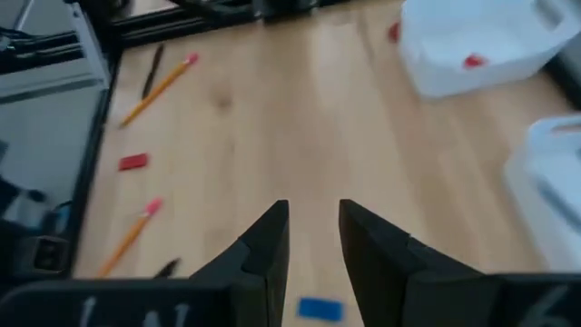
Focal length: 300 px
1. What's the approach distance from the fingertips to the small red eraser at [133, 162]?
34.4 cm.
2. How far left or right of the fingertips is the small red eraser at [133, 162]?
26.1 cm to the left, more or less.
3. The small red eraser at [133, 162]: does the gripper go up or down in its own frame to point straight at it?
Move the gripper down.
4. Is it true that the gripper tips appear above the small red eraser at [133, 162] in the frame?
No.
